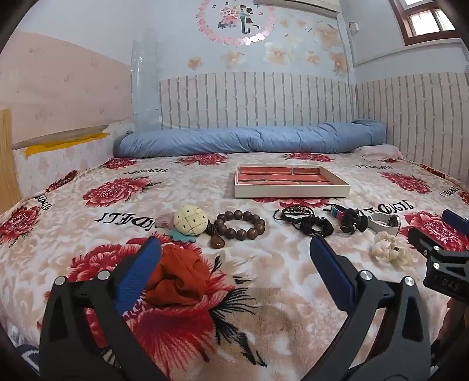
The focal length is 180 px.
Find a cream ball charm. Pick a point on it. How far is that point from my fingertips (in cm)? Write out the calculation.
Where the fingertips would meet: pixel (233, 233), depth: about 13.1 cm
Cream ball charm: pixel (191, 220), depth: about 29.9 cm
Ahead = object depth - fingertip depth = 29.9 - 13.1 = 16.8 cm
Right of the fingertips: about -7.3 cm
Down from the fingertips: about 2.3 cm
Total distance = sqrt(ahead^2 + right^2 + down^2) = sqrt(16.8^2 + (-7.3)^2 + 2.3^2) = 18.5 cm
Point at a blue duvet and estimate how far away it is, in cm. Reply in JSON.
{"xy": [324, 138], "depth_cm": 105.2}
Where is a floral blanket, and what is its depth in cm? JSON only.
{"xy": [266, 318], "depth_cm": 14.7}
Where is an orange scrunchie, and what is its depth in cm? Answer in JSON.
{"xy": [178, 279], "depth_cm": 15.7}
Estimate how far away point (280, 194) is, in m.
0.459
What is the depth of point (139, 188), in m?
0.546
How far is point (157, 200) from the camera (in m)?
0.458
